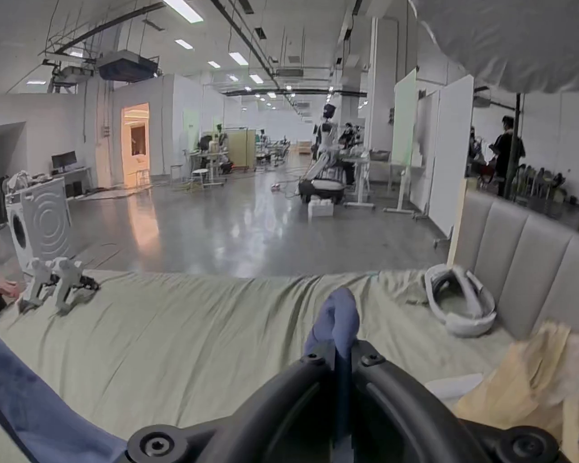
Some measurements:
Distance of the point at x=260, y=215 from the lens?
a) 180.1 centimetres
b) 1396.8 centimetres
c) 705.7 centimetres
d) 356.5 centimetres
d) 356.5 centimetres
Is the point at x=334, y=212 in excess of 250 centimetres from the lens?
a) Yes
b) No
a) Yes
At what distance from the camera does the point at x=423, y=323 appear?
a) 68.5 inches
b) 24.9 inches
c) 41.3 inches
b) 24.9 inches
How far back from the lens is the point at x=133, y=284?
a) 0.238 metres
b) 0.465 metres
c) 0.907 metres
c) 0.907 metres
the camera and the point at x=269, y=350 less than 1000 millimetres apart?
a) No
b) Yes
b) Yes
